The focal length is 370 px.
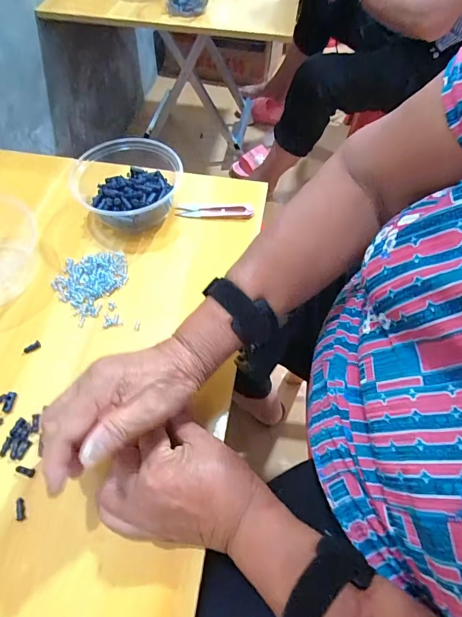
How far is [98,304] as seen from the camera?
1.398ft

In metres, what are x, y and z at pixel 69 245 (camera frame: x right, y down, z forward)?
(-0.205, -0.083, 0.471)

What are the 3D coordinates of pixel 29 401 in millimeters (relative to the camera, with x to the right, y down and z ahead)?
(-195, 87, 372)

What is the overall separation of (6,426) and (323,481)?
0.953ft

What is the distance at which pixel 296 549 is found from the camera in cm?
26.2

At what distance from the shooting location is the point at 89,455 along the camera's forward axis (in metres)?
0.26

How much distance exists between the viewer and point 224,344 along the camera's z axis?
12.21 inches

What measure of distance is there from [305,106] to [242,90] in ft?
2.10

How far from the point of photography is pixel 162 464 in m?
0.29

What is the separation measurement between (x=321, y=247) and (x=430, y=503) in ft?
0.60

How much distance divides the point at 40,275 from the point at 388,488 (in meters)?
0.41

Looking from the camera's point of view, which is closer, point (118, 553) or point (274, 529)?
point (274, 529)

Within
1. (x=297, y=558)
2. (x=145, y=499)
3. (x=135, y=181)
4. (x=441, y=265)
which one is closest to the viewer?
(x=441, y=265)

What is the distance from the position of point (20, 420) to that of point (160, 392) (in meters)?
0.17

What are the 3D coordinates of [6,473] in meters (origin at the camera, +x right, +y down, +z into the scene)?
(-0.198, 0.142, 0.345)

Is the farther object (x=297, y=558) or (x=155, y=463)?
(x=155, y=463)

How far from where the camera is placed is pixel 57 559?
0.32 meters

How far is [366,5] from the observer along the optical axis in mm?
773

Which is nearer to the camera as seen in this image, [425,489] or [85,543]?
[425,489]

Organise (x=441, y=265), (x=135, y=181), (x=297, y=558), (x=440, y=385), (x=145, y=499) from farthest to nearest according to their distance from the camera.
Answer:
(x=135, y=181)
(x=145, y=499)
(x=297, y=558)
(x=440, y=385)
(x=441, y=265)

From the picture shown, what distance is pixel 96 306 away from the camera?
42.6 cm

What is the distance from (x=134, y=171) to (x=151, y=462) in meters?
0.37

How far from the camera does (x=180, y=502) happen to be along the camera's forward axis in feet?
0.94
